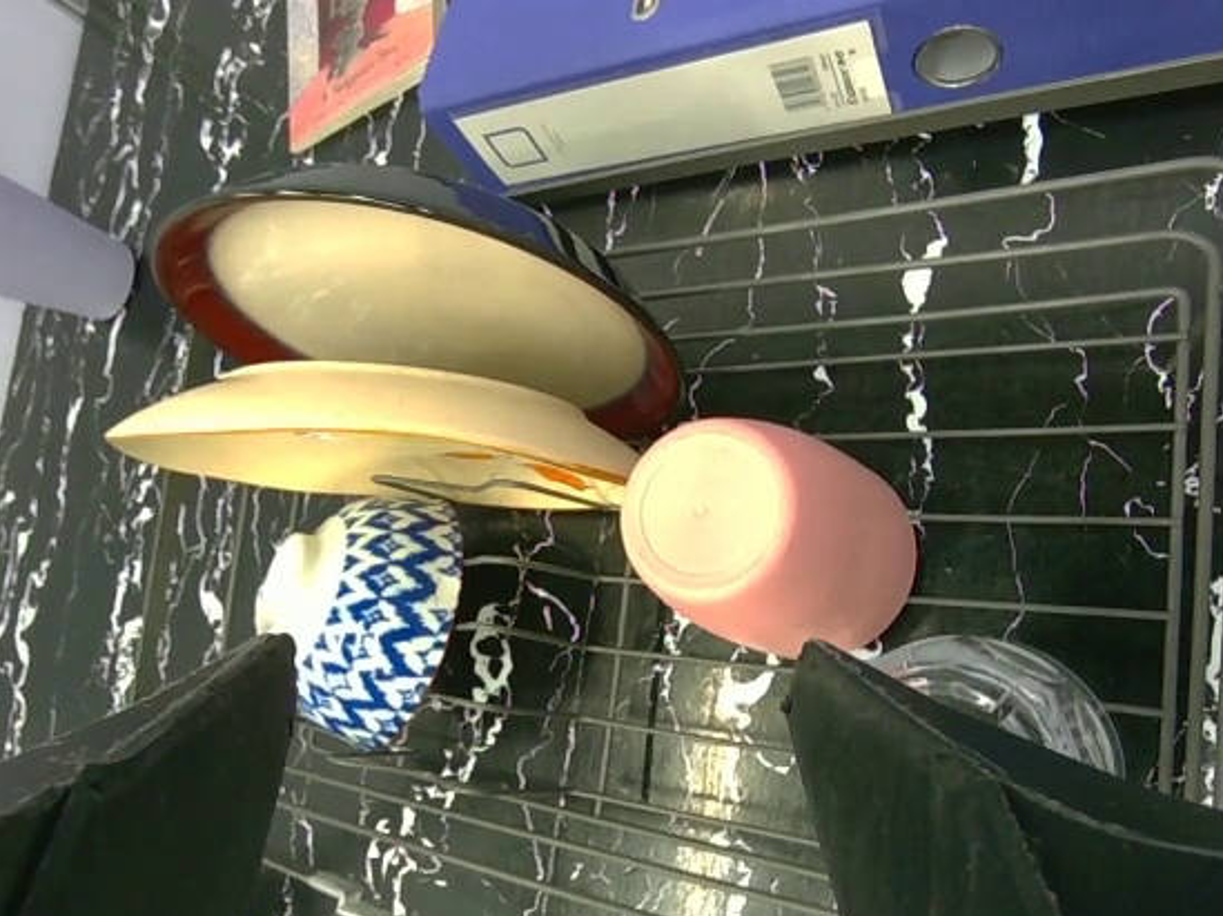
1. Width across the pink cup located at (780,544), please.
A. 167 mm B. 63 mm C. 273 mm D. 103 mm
B
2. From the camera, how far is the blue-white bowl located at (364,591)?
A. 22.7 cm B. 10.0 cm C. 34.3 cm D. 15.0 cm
C
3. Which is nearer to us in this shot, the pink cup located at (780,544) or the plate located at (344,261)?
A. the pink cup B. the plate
A
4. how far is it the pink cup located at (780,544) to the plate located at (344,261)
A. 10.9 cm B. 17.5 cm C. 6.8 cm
B
